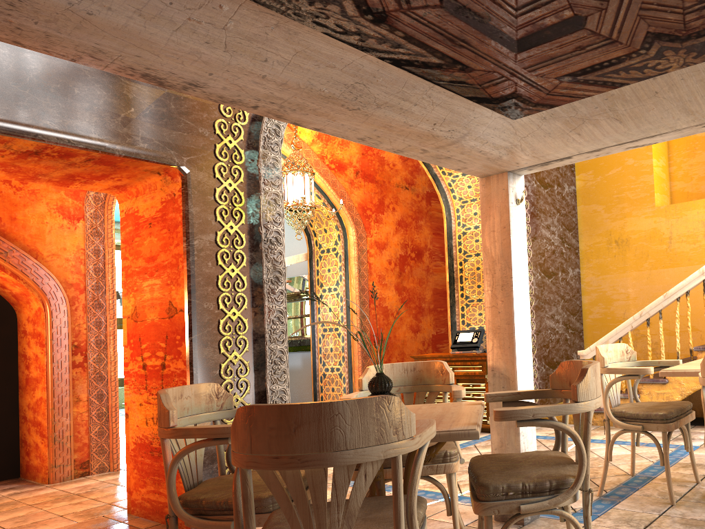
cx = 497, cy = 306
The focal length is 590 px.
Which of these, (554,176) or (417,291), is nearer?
(554,176)

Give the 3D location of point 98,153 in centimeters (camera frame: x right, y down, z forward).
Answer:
(-270, -103, 398)

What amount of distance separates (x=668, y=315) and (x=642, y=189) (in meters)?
1.97

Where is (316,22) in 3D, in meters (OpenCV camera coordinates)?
(-0.68, -1.06, 2.20)

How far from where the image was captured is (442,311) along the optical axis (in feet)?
38.2

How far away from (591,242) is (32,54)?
738cm

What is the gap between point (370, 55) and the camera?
8.14 ft

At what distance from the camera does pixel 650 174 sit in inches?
352

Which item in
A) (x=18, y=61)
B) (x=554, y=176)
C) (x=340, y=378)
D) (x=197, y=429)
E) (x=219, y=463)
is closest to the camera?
(x=197, y=429)

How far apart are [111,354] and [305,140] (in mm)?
4198

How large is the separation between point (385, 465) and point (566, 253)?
6342 millimetres

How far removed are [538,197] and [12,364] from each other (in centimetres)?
682

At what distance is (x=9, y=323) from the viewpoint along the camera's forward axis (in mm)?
6701

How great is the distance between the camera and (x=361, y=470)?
6.51 feet

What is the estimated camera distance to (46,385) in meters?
6.28

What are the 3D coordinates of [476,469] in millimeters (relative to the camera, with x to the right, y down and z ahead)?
(-75, 818, 2949)

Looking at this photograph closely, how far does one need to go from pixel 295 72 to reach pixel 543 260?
253 inches

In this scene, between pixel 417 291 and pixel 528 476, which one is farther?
pixel 417 291

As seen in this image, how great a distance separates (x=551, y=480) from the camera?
8.94 feet

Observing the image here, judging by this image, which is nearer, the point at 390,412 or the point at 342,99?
the point at 390,412

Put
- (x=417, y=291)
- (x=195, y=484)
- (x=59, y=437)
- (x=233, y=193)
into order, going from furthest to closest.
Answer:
(x=417, y=291)
(x=59, y=437)
(x=233, y=193)
(x=195, y=484)

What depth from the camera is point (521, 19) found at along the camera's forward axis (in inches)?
89.2

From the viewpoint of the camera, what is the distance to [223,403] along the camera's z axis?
3.31m
